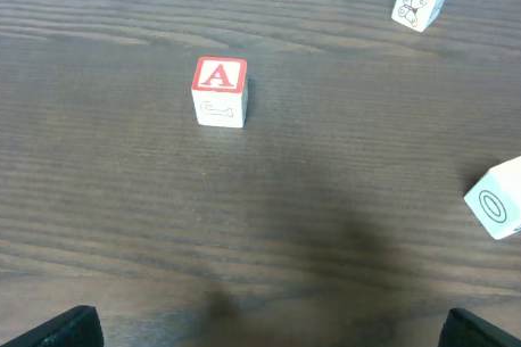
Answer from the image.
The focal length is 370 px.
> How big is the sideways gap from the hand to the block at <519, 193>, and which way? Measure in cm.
12.6 centimeters right
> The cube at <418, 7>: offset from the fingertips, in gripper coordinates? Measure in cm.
11.5 centimeters right, 7.9 centimeters up, 24.5 centimeters forward
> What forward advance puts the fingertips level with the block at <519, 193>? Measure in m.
0.094 meters
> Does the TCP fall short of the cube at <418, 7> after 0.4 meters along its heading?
nope
